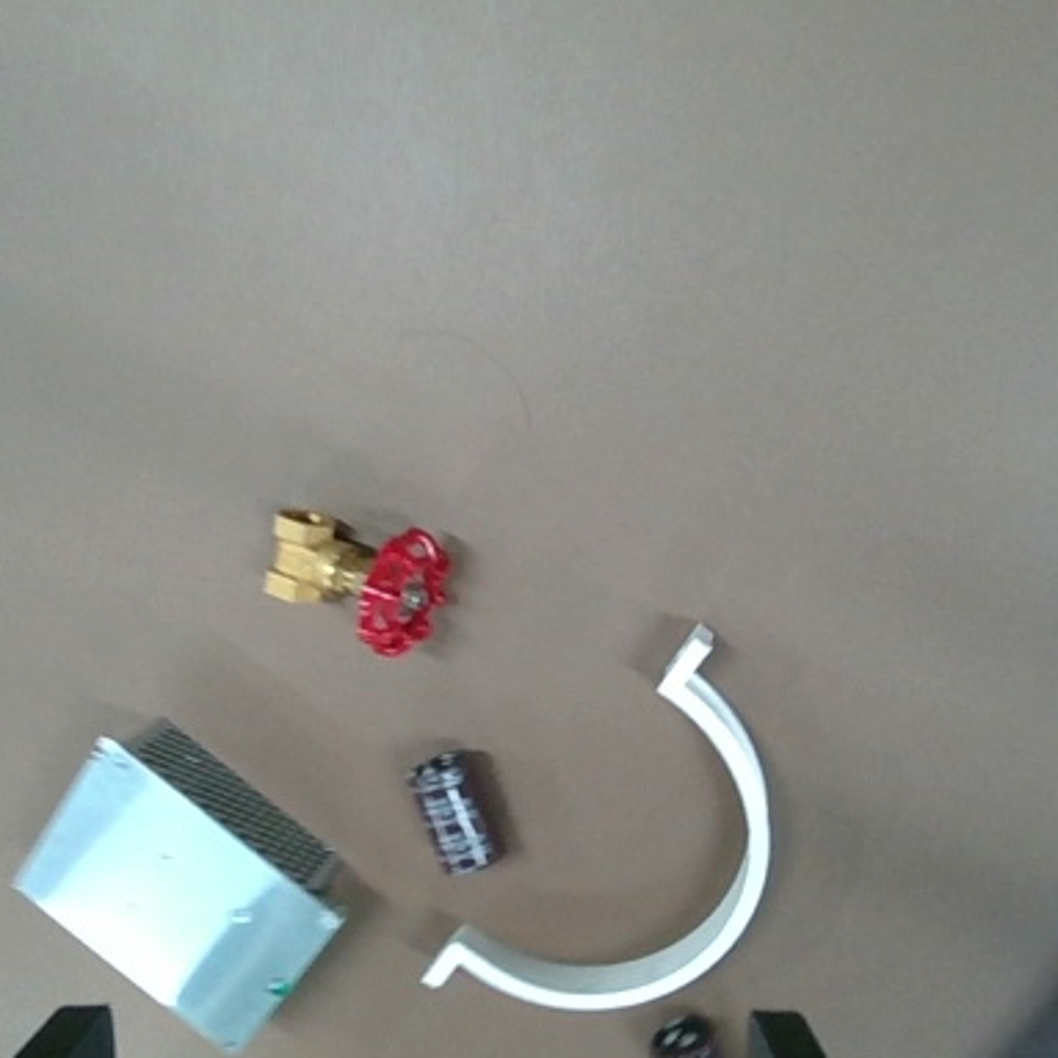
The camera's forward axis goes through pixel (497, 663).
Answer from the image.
Q: I need the 3D location of the red-handled brass valve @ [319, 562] in the camera's coordinate frame (x right, y down, z forward). What is it in centimetres?
A: (-7.2, -4.1, 43.1)
Q: Please provide the camera-relative position of the dark brown cylindrical capacitor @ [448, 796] as an (x, y, z) triple in centimetres, using the convention x right, y down, z forward.
A: (-2.0, 5.5, 44.5)
